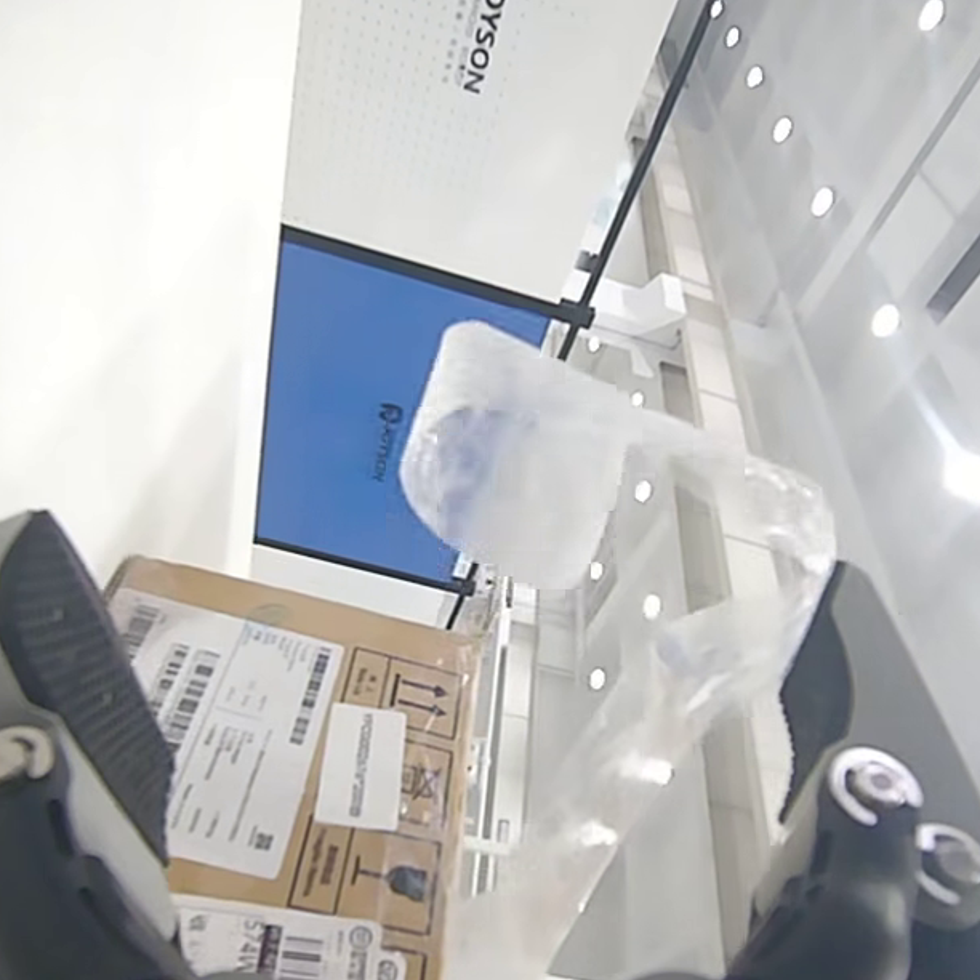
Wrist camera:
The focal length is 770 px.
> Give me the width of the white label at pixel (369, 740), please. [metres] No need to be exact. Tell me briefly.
The width of the white label at pixel (369, 740) is 0.03 metres.
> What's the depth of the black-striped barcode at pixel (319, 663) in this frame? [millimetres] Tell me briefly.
In camera coordinates, the black-striped barcode at pixel (319, 663) has a depth of 310 millimetres.
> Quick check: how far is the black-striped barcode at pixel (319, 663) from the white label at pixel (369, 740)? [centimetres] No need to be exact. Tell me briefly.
The black-striped barcode at pixel (319, 663) and the white label at pixel (369, 740) are 4 centimetres apart.
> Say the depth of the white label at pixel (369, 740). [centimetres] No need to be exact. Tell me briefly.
The white label at pixel (369, 740) lies at roughly 29 centimetres from the camera.
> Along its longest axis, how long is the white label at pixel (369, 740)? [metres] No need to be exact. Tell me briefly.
The maximum extent of the white label at pixel (369, 740) is roughly 0.05 metres.
